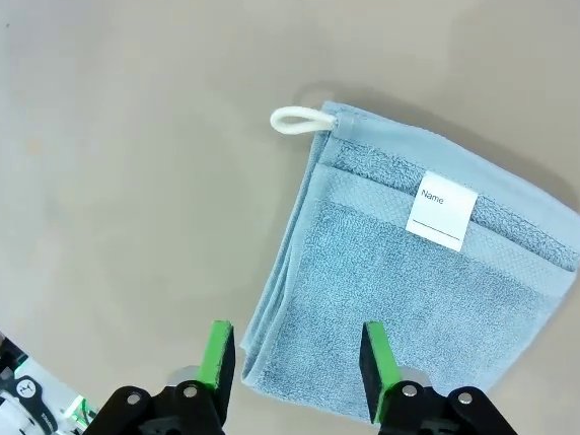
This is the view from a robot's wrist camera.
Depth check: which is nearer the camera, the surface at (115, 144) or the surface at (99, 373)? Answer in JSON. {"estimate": "surface at (115, 144)"}
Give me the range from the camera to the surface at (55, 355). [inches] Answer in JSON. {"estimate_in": 14.0}
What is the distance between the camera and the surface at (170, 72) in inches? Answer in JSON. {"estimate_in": 7.8}
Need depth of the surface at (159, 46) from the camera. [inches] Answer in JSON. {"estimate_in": 7.7}
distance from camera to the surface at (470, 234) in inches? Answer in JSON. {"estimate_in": 7.1}
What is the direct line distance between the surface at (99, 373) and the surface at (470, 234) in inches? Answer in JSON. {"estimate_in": 14.8}
